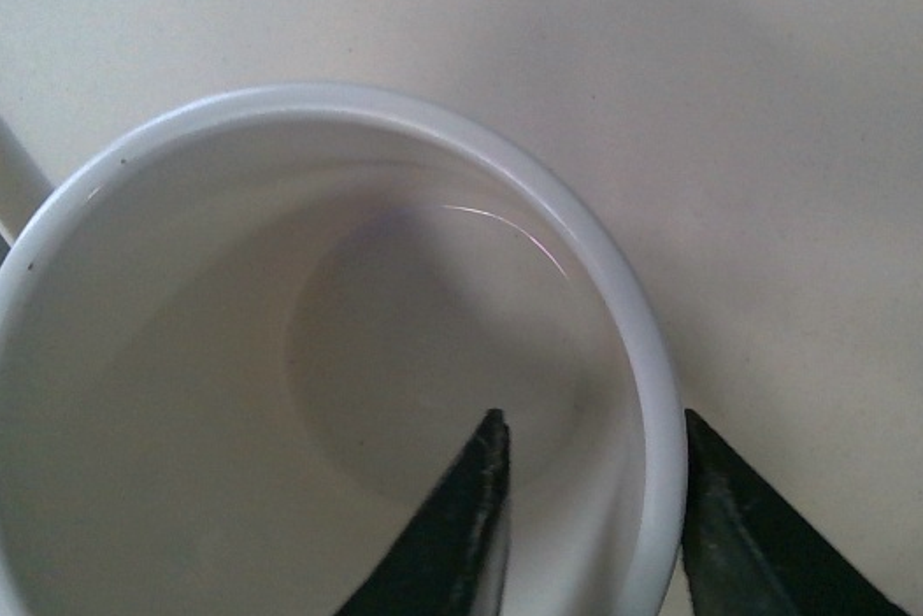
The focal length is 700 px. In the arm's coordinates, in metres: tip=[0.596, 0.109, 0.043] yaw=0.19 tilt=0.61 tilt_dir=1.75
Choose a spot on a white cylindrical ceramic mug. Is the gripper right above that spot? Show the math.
White cylindrical ceramic mug: at (171, 316)
Going straight down, the gripper lands at: (560, 389)
Gap right in the image ≈ -0.069 m
Gap up in the image ≈ 0.015 m
Image right, in the arm's axes = (cos(yaw), sin(yaw)) = (cos(0.19), sin(0.19)) = (0.982, 0.189)
Image up, in the arm's axes = (-sin(yaw), cos(yaw)) = (-0.189, 0.982)
Move = gap right × image right + gap up × image up = -0.069 × (0.982, 0.189) + 0.015 × (-0.189, 0.982) = (-0.071, 0.002) m
New position = tip + move = (0.596, 0.109) + (-0.071, 0.002) = (0.525, 0.111) m
Distance to move = √((-0.071)² + 0.002²) = 0.071 m
Lined up (within 0.02 m)? 0.071 ≥ 0.02, so no
